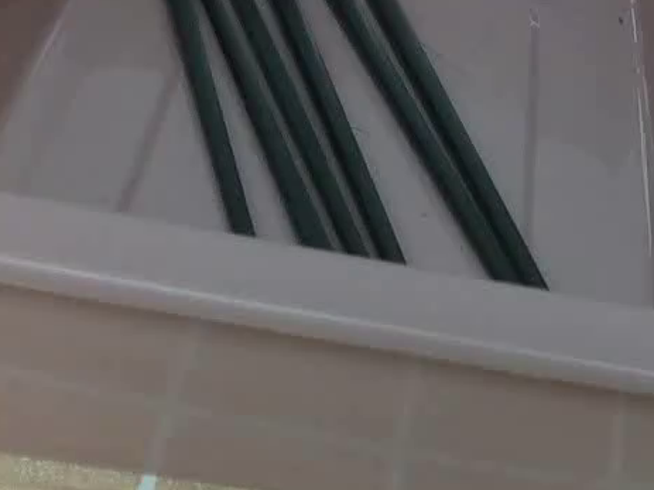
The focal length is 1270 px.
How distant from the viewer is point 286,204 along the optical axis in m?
0.322

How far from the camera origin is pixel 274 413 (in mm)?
223

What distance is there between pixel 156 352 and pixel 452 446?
2.15 inches

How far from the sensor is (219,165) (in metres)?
0.328

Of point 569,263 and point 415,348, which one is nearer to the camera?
point 415,348

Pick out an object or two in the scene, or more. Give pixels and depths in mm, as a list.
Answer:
- box [451, 328]: 177 mm

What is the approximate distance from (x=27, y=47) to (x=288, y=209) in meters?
0.085

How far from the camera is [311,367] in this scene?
205 mm

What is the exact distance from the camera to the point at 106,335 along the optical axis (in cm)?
20.7

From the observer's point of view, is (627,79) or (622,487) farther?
(627,79)

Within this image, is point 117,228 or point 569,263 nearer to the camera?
point 117,228

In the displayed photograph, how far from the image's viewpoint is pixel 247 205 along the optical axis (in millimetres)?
321

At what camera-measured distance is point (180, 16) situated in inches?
14.65

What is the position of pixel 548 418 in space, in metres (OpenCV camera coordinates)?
(0.037, 0.029, 0.208)

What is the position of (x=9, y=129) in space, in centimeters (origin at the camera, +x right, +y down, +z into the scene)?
(-7.6, -2.8, 33.0)

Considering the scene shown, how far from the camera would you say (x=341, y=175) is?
13.15 inches

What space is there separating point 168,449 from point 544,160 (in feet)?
0.501

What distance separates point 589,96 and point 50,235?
231 millimetres
